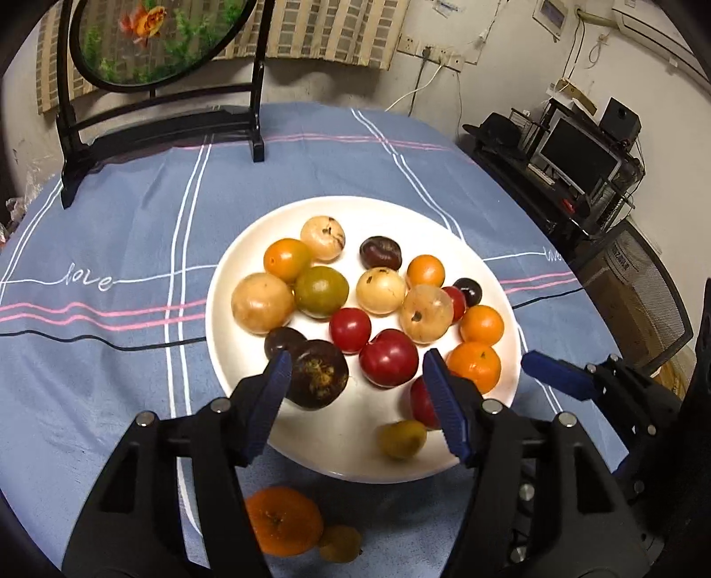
> Seen by the camera, which item is not farther right, the monitor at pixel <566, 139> or the glossy red fruit at pixel <389, 360>?
the glossy red fruit
> Turn the photo upside down with a half-turn. Is the glossy red fruit at pixel <389, 360> then to the right or left of the monitor?
right
> Suppose the picture is drawn on a screen starting at its bottom row. Which shows up first, the monitor or the glossy red fruit at pixel <389, 360>?
the glossy red fruit
